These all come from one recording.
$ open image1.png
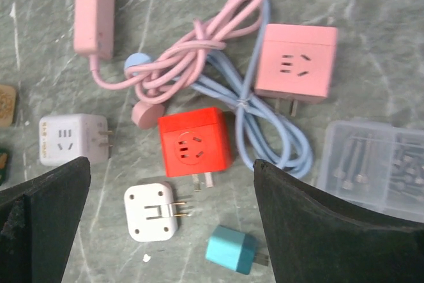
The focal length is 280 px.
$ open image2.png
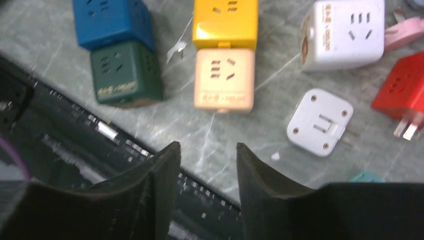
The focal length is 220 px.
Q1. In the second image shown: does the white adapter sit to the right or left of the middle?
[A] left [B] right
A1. B

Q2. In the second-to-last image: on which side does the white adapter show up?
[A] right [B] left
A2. B

